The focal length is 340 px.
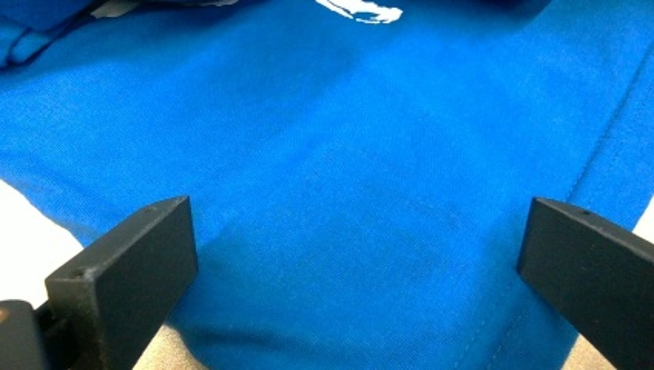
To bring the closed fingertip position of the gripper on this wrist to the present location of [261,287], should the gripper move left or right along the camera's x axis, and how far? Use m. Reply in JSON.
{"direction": "left", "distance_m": 0.026}

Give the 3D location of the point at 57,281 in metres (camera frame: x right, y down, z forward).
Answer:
(-0.041, 0.015, 0.050)

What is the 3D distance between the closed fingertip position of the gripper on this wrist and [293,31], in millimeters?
70

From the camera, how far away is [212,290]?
0.081m

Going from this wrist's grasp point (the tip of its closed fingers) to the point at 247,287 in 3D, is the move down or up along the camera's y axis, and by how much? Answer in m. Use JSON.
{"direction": "down", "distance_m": 0.018}

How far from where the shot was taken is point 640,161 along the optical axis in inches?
3.90

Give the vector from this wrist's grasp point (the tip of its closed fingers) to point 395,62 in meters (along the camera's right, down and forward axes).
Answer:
(0.014, -0.050, 0.003)

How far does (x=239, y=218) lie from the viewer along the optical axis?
0.090 meters

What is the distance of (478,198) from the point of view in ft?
0.312

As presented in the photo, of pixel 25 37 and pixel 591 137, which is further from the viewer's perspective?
pixel 25 37

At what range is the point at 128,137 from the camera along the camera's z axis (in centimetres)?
10.1

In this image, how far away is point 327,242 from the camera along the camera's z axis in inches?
3.46

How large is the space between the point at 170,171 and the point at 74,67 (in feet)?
0.189

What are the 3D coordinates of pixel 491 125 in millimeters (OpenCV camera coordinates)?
(53, -19, 107)

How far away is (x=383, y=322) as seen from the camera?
7.9cm

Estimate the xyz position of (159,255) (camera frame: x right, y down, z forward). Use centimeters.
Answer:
(-3.4, 1.4, 6.7)

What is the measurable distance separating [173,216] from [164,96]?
54mm

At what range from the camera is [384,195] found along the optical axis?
95 mm

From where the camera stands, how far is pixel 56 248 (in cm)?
9.2

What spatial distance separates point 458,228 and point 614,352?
0.128 ft

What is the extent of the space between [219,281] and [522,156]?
9.5 centimetres

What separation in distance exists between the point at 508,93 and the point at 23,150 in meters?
0.153

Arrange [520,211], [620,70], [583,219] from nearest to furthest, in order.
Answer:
[583,219] → [520,211] → [620,70]

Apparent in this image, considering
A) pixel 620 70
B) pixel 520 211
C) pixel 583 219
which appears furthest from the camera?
pixel 620 70

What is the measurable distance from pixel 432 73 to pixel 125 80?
0.104 m

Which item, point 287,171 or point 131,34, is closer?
point 287,171

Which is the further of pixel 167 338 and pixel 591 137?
pixel 591 137
